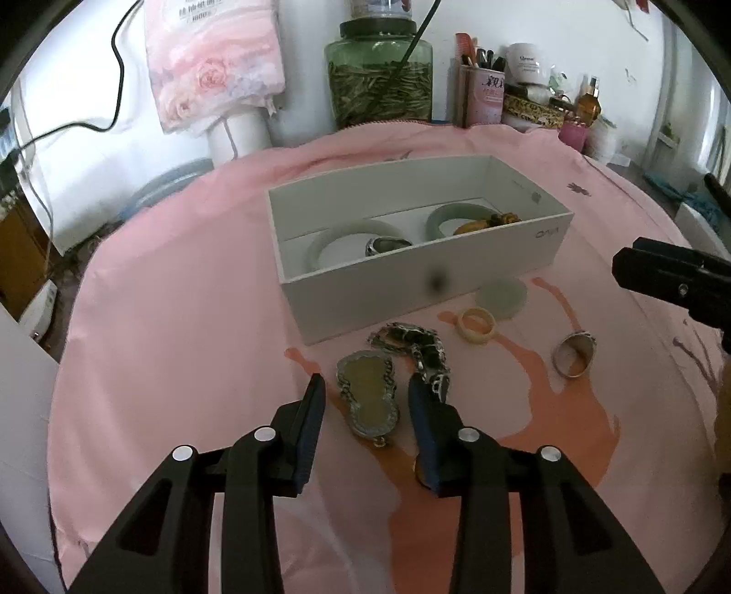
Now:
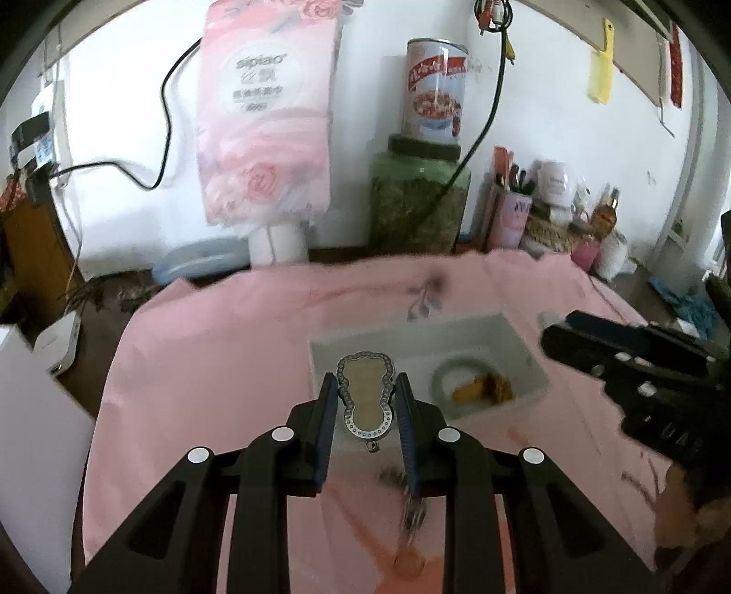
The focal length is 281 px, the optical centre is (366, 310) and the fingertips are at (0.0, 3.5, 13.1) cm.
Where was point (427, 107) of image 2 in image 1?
out of view
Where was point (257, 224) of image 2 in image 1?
[213, 117]
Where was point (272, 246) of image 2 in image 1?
[232, 141]
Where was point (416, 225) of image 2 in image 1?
[382, 95]
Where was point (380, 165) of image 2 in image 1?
[335, 52]
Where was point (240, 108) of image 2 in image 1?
[186, 21]
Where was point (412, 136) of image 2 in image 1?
[362, 16]
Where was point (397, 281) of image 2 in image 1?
[370, 146]
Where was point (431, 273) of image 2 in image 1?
[408, 138]
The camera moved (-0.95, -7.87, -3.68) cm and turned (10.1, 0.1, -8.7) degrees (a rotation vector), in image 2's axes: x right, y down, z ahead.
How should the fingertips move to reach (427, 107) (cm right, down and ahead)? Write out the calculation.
Match in image 1: out of view, so can't triangulate
Depth ~ 21.8 cm
Right of the camera ~ 6.0 cm
Down from the camera ~ -19.9 cm
From the fingertips = (right, down, depth) - fingertips = (6.0, -19.9, 21.8) - (0.0, 3.5, 13.1) = (6.0, -23.4, 8.7) cm
Is that point where the fingertips would close? no
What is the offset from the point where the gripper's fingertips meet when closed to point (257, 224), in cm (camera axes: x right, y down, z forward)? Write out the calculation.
Match in image 1: (213, 117)
Lens distortion: too large to triangulate
Depth ~ 25.2 cm
Right of the camera ~ -10.7 cm
Down from the camera ~ -8.5 cm
From the fingertips = (right, down, depth) - fingertips = (-10.7, -8.5, 25.2) - (0.0, 3.5, 13.1) = (-10.7, -12.0, 12.1) cm
Is that point where the fingertips would close? no
